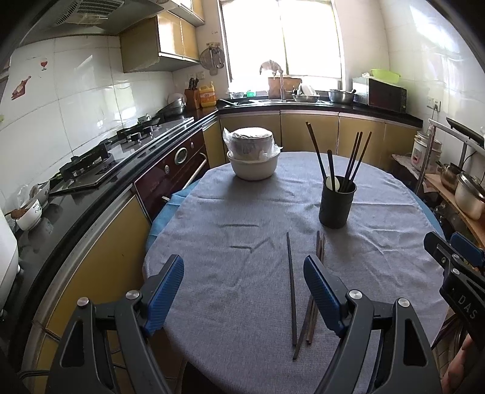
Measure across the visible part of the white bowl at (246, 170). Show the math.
Physical size ≈ 15.0 cm
Opposite edges: (231, 166), (276, 166)
Apparent size = 276 − 231 = 45 px
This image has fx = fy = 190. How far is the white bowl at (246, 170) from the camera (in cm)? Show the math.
Distance from the camera = focal length × physical size ÷ apparent size = 190 × 15.0 ÷ 45 = 63.3 cm
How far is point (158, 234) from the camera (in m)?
0.444
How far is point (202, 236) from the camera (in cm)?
43.2
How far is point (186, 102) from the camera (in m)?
1.484
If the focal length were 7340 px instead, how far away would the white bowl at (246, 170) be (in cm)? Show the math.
Distance from the camera = focal length × physical size ÷ apparent size = 7340 × 15.0 ÷ 45 = 2446.7 cm
